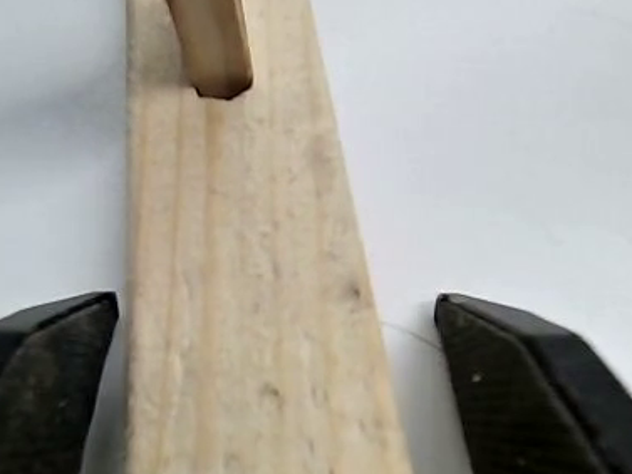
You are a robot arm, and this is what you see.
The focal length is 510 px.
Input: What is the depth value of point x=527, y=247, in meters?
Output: Approximately 0.11m.
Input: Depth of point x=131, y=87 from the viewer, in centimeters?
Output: 10cm.
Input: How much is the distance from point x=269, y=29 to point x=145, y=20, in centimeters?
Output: roughly 3cm
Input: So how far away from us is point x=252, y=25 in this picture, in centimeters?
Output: Estimated at 11cm.
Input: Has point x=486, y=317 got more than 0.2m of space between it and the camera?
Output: No
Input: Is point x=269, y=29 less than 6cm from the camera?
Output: No
